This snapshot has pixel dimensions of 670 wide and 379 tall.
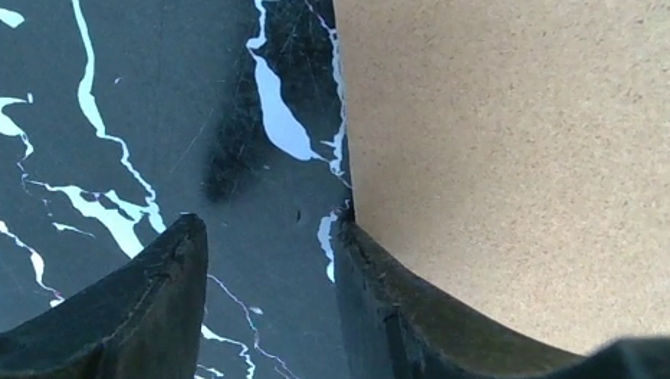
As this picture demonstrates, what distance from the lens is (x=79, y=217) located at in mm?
160

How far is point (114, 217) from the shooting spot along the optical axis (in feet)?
0.520

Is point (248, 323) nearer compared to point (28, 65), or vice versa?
point (28, 65)

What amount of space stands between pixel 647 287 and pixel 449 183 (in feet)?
0.164

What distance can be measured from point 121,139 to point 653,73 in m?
0.110

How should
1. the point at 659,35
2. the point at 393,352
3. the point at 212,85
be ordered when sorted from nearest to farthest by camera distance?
the point at 393,352, the point at 659,35, the point at 212,85

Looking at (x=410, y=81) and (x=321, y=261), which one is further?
(x=321, y=261)

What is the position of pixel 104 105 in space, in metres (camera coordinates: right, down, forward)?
(-0.052, -0.019, 0.136)

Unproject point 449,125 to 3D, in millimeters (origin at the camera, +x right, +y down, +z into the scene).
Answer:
(23, -13, 127)

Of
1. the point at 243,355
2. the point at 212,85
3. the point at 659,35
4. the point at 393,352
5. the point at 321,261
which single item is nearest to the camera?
the point at 393,352

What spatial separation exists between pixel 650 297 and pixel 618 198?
0.097 ft

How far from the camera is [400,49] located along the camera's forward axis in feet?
0.386

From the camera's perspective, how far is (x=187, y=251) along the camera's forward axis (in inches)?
4.66

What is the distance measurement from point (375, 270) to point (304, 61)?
0.146ft

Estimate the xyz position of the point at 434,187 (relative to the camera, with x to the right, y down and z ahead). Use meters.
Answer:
(0.021, -0.001, 0.136)

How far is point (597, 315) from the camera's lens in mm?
151

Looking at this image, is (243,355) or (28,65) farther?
(243,355)

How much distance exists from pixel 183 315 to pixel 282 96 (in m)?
0.048

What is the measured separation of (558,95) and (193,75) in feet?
0.237

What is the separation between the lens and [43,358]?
0.218 feet

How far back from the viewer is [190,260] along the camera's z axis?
12.0 centimetres

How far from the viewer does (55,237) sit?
6.56 inches

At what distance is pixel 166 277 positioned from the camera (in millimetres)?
101
